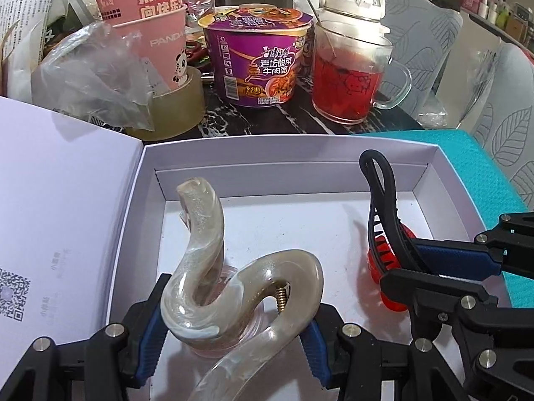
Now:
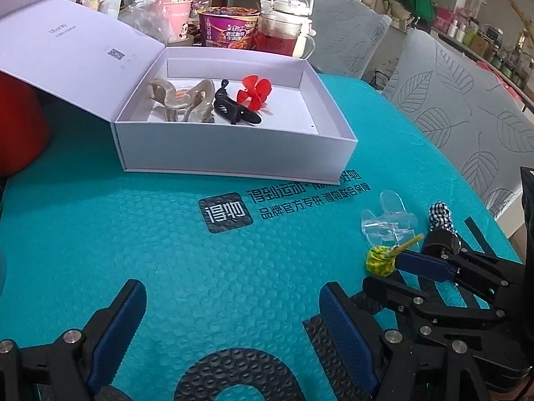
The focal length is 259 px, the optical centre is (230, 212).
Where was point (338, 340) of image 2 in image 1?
on the gripper
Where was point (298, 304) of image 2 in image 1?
out of view
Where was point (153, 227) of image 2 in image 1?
out of view
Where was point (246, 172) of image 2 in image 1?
out of view
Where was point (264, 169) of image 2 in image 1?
out of view
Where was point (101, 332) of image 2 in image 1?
on the gripper
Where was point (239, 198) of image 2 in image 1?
out of view
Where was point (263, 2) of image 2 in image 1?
out of view
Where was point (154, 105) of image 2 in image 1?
hidden
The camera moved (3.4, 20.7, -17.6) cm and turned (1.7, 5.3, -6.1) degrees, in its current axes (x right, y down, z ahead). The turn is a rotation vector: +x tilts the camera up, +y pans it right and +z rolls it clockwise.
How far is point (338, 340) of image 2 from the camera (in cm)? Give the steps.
Match in image 1: it moves with the camera, so can't triangulate
Depth ≈ 8.5 cm
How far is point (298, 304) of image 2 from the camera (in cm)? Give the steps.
Match in image 1: out of view, so can't triangulate
Depth ≈ 17.4 cm
